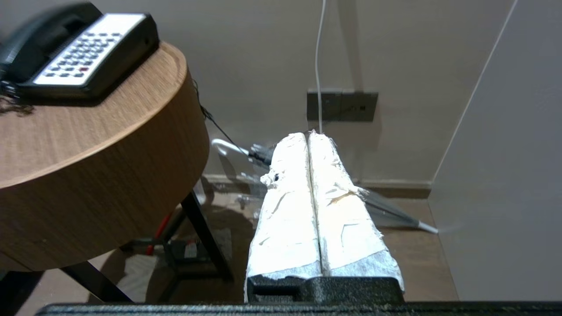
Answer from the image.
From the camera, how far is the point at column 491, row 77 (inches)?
23.3 inches
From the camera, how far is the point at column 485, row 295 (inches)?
24.4 inches
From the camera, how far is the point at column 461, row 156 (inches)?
28.3 inches
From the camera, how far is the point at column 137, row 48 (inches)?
18.3 inches
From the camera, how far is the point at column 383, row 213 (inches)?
33.7 inches
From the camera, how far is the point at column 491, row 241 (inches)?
23.3 inches
